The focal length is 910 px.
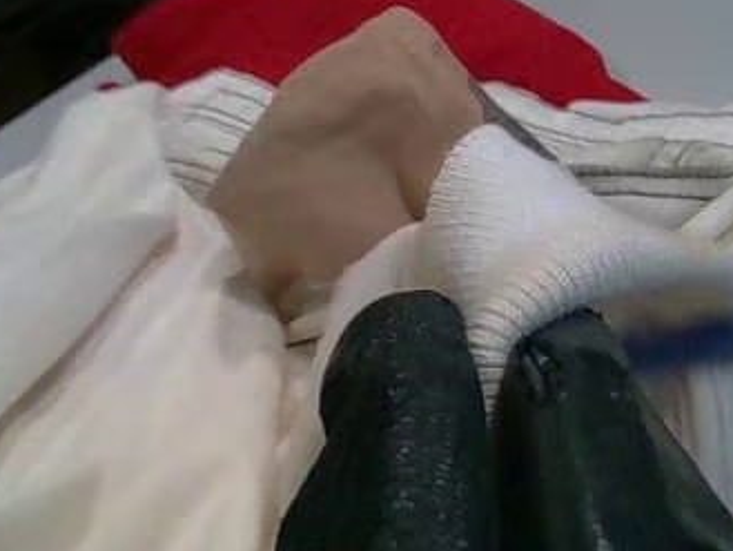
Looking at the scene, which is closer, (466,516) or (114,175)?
(466,516)

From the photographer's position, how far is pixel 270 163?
220 millimetres

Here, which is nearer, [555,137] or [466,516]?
[466,516]

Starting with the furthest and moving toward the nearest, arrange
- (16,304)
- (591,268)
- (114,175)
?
1. (114,175)
2. (16,304)
3. (591,268)

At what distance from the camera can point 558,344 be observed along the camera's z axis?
7.7 centimetres

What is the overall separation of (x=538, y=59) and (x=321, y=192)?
230 mm

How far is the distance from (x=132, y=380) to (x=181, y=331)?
0.067 feet

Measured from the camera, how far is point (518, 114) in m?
0.30

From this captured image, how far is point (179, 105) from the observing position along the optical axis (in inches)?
15.32

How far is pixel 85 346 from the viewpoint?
0.24 m

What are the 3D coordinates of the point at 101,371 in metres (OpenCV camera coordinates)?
(-0.066, 0.024, 0.227)

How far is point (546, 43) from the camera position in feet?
1.39

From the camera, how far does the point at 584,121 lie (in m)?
0.30

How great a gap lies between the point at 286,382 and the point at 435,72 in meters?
0.08

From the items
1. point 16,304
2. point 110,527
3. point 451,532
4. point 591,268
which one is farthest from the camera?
point 16,304

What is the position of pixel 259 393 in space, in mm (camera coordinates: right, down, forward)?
(-25, 28, 213)

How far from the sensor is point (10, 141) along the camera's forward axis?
1.837 ft

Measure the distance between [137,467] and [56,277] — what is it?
3.19 inches

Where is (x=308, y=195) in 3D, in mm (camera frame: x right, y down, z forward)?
(-14, -19, 217)

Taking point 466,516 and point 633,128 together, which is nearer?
point 466,516

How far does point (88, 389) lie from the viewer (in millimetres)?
221

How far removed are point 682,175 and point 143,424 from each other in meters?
0.15

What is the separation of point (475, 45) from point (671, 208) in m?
0.23
